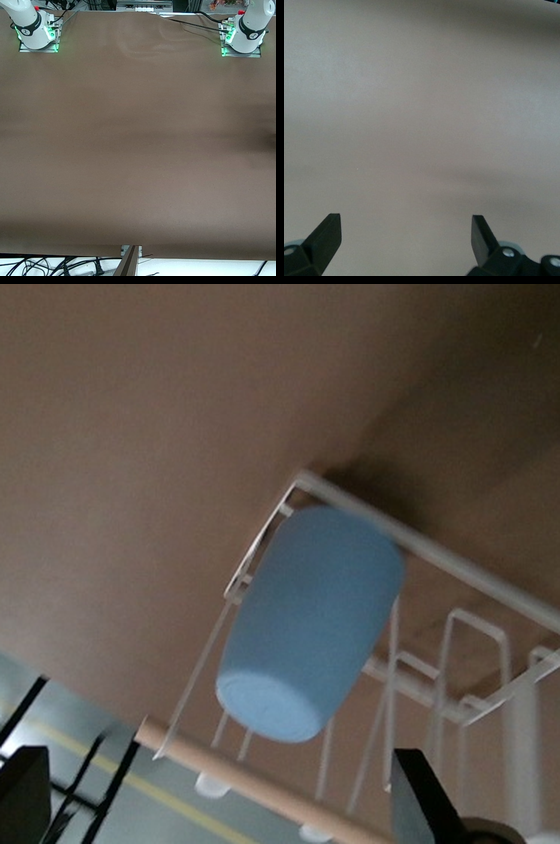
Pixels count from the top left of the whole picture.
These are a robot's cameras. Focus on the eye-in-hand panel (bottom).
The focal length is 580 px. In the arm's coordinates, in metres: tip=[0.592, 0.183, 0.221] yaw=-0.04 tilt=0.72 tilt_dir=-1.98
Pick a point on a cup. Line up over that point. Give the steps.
Cup: pixel (311, 620)
Going straight down, the gripper lands at: (357, 390)
Gap right in the image: about 0.005 m, ignoring height (the point only appears left of the landing spot because of the viewpoint)
Gap up in the image: about -0.051 m
Image right, in the arm's axes = (cos(yaw), sin(yaw)) = (cos(-0.04), sin(-0.04)) = (0.999, -0.040)
Image up, in the arm's axes = (-sin(yaw), cos(yaw)) = (0.040, 0.999)
Move = gap right * image right + gap up * image up = 0.005 * (0.999, -0.040) + (-0.051) * (0.040, 0.999) = (0.003, -0.051) m
New position = tip + move = (0.592, 0.183) + (0.003, -0.051) = (0.595, 0.132) m
Length of the move = sqrt(0.003^2 + (-0.051)^2) = 0.051 m
Lined up before moving (within 0.02 m)? 0.051 >= 0.02, so no
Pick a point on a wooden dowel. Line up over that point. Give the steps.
Wooden dowel: pixel (257, 781)
Going straight down, the gripper lands at: (357, 390)
Gap right in the image: about -0.007 m
Gap up in the image: about -0.125 m
Image right, in the arm's axes = (cos(yaw), sin(yaw)) = (cos(-0.04), sin(-0.04)) = (0.999, -0.040)
Image up, in the arm's axes = (-sin(yaw), cos(yaw)) = (0.040, 0.999)
Move = gap right * image right + gap up * image up = -0.007 * (0.999, -0.040) + (-0.125) * (0.040, 0.999) = (-0.012, -0.125) m
New position = tip + move = (0.592, 0.183) + (-0.012, -0.125) = (0.580, 0.058) m
Length of the move = sqrt((-0.012)^2 + (-0.125)^2) = 0.126 m
Lined up before moving (within 0.02 m)? 0.126 >= 0.02, so no
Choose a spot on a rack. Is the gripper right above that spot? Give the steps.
Rack: pixel (554, 625)
Going straight down, the gripper lands at: (357, 390)
Gap right in the image: about 0.147 m
Gap up in the image: about -0.145 m
Image right, in the arm's axes = (cos(yaw), sin(yaw)) = (cos(-0.04), sin(-0.04)) = (0.999, -0.040)
Image up, in the arm's axes = (-sin(yaw), cos(yaw)) = (0.040, 0.999)
Move = gap right * image right + gap up * image up = 0.147 * (0.999, -0.040) + (-0.145) * (0.040, 0.999) = (0.141, -0.151) m
New position = tip + move = (0.592, 0.183) + (0.141, -0.151) = (0.733, 0.032) m
Length of the move = sqrt(0.141^2 + (-0.151)^2) = 0.207 m
Lined up (within 0.02 m)? 0.207 >= 0.02, so no
